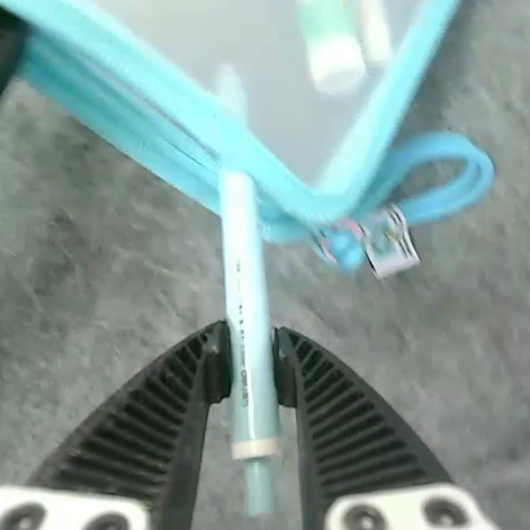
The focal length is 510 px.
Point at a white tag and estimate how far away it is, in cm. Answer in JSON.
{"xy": [391, 251], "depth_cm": 25.1}
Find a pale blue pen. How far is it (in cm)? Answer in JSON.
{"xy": [255, 411], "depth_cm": 12.7}
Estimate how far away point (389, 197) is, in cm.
25.1
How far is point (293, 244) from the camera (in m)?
0.25
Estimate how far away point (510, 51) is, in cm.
25.4
